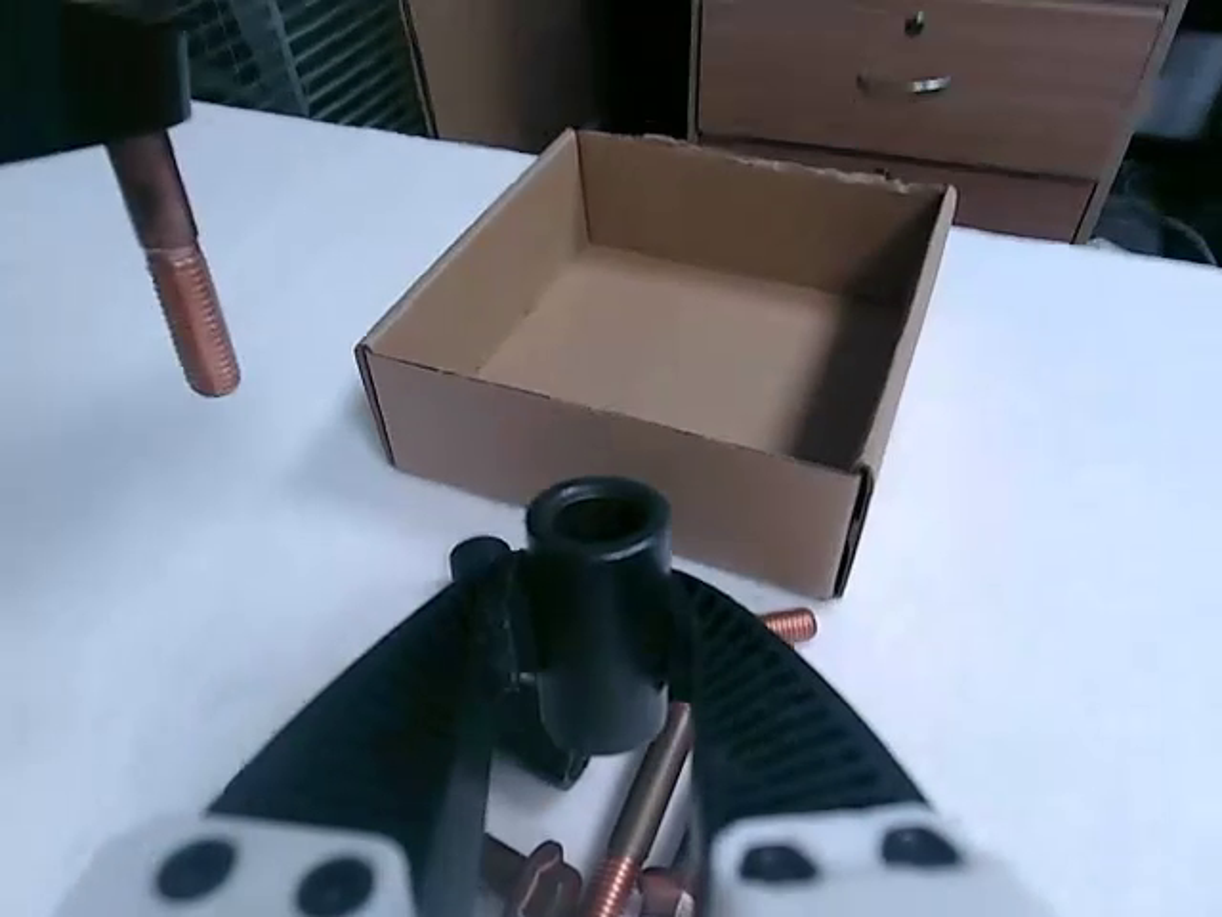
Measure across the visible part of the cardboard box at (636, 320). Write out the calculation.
True span ≈ 15.7 cm
Edges: (438, 262), (898, 397)
Apparent span = √((898 − 438)² + (397 − 262)²) = 479 px
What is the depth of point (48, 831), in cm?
20.1
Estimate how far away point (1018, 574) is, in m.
0.259
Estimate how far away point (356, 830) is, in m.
0.080
